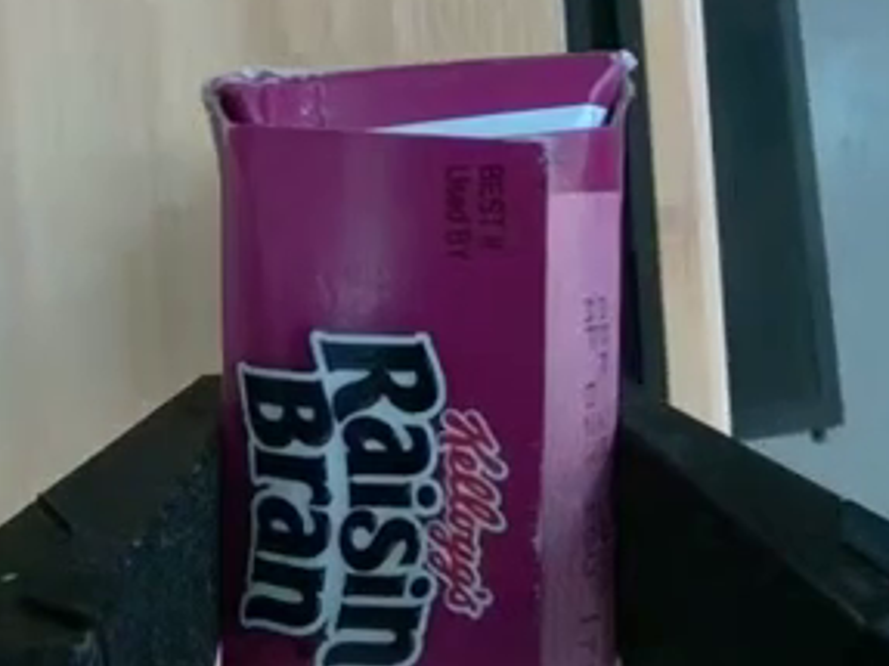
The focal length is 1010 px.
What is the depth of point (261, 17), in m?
0.210
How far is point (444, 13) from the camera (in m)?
0.213
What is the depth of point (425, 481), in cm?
8.2
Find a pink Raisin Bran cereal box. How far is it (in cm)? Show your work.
Pixel: (419, 175)
Endpoints: (227, 436), (611, 436)
Size in pixels = 611 - 227 = 384 px
True size ~ 3.3 cm
Depth = focal length * true size / size in pixels = 1010 * 3.3 / 384 = 8.7 cm
